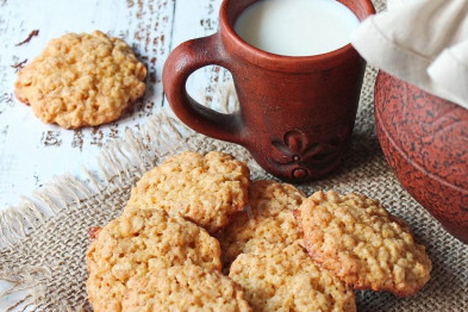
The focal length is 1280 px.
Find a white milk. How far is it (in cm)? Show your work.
Pixel: (297, 24)
Endpoints: (235, 25), (359, 24)
Size in the image = sqrt((359 - 235)^2 + (25 - 24)^2) = 124 px
True size ≈ 5.9 cm
Depth = focal length * true size / size in the image = 1280 * 5.9 / 124 = 60.9 cm
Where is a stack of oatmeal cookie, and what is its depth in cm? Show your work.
Pixel: (239, 279)
Endpoints: (89, 298), (425, 253)
Size in the image = sqrt((425 - 89)^2 + (298 - 253)^2) = 339 px
True size ≈ 15.0 cm
Depth = focal length * true size / size in the image = 1280 * 15.0 / 339 = 56.6 cm
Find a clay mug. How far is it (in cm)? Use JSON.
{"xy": [276, 85], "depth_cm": 58.5}
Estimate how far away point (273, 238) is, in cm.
59.0
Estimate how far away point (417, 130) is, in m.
0.550
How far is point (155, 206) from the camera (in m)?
0.601
